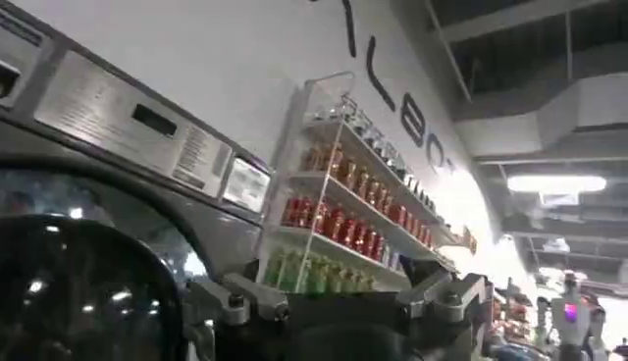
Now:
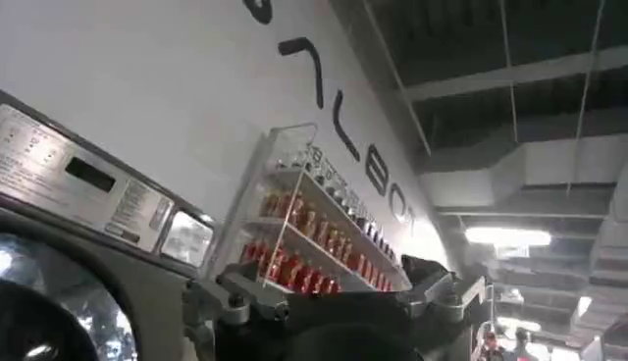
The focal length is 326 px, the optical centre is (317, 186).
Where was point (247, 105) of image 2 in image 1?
[280, 58]
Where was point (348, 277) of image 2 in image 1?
[391, 228]
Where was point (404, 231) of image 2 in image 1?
[442, 182]
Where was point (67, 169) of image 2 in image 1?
[133, 115]
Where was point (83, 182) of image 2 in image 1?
[149, 129]
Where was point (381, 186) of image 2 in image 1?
[418, 137]
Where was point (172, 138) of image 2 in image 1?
[210, 96]
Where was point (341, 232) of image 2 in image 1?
[382, 184]
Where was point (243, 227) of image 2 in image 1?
[285, 181]
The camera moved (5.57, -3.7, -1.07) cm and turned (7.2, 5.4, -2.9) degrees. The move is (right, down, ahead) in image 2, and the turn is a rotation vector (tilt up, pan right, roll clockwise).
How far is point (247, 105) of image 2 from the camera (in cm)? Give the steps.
Same point in image 1: (280, 58)
Lens distortion: small
With the camera's turn undone = (280, 58) rotated by (-7.2, -5.4, 2.9) degrees = (256, 99)
Parallax in x = 256 - 247 = 9 px, too small to triangulate
Estimated depth: about 200.4 cm
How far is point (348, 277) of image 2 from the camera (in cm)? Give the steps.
Same point in image 1: (391, 228)
Lens distortion: small
With the camera's turn undone = (391, 228) rotated by (-7.2, -5.4, 2.9) degrees = (357, 272)
Parallax in x = 357 - 348 = 9 px, too small to triangulate
Estimated depth: about 240.9 cm
